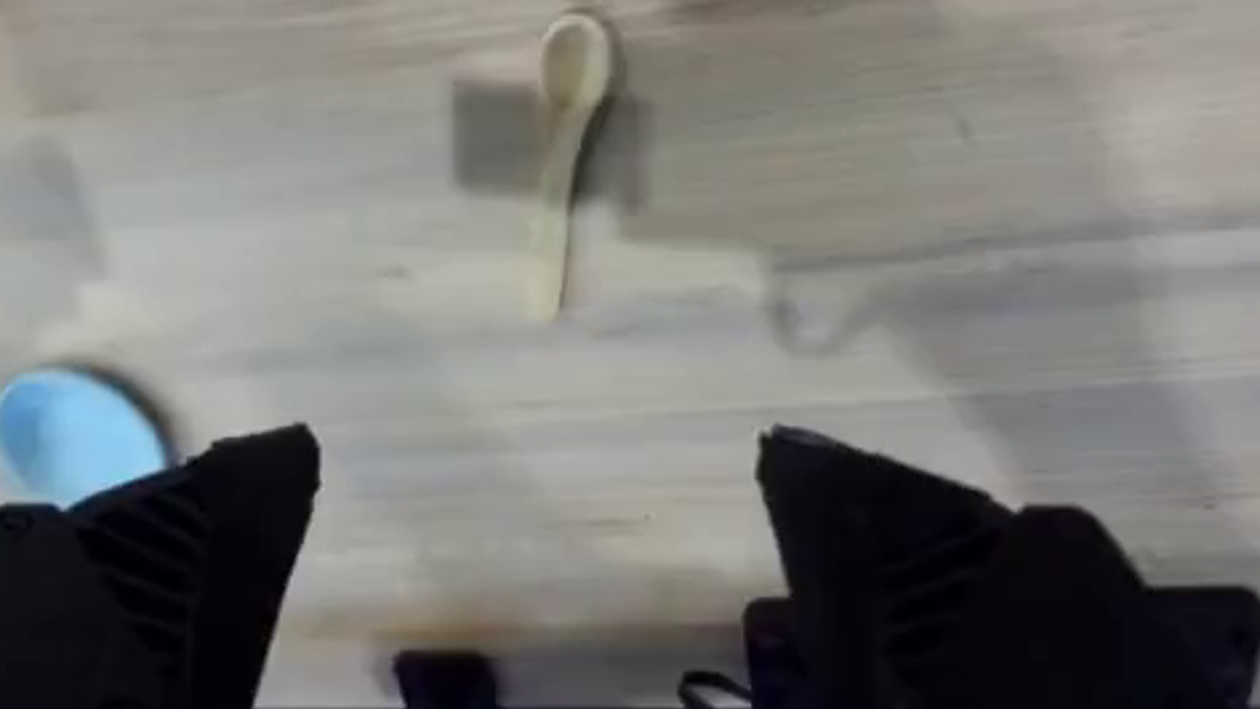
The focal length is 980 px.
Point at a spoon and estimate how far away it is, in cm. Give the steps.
Location: (579, 51)
Endpoints: (563, 296), (580, 14)
Span in the image = √((580 - 563)² + (296 - 14)²) = 283 px
Actual span ≈ 10.0 cm
Depth = focal length × actual span / span in the image = 980 × 10.0 / 283 = 34.6 cm
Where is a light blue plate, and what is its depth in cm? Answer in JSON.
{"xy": [75, 433], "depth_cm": 43.1}
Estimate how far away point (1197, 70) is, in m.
0.294
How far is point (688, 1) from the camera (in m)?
0.306
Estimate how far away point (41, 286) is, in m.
0.399
